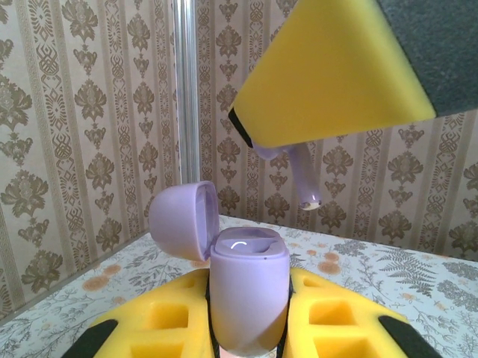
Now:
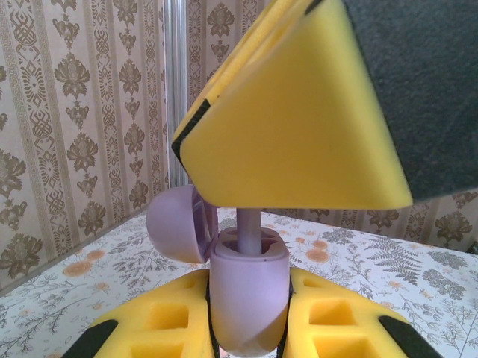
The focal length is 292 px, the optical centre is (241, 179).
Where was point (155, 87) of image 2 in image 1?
[167, 107]
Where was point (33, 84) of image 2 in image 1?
[56, 110]
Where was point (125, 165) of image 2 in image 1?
[140, 182]
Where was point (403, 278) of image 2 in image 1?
[417, 290]
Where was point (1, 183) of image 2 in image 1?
[26, 202]
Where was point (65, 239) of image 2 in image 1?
[84, 254]
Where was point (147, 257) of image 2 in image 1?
[162, 271]
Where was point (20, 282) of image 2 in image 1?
[42, 296]
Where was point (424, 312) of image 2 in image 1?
[439, 325]
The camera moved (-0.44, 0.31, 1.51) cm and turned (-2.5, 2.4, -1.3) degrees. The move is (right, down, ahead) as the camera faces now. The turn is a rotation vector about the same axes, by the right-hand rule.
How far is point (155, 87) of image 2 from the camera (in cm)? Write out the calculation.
Same point in image 1: (167, 107)
Lens distortion: small
With the camera's turn undone = (167, 107) rotated by (2.5, -2.4, 1.3) degrees = (155, 91)
Shift in y = 91 − 87 = 4 px, too small to triangulate
Depth ≈ 70.5 cm
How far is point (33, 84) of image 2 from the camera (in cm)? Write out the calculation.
Same point in image 1: (56, 110)
Lens distortion: small
With the camera's turn undone = (56, 110) rotated by (2.5, -2.4, 1.3) degrees = (38, 90)
Shift in y = 90 − 84 = 6 px, too small to triangulate
Depth ≈ 43.8 cm
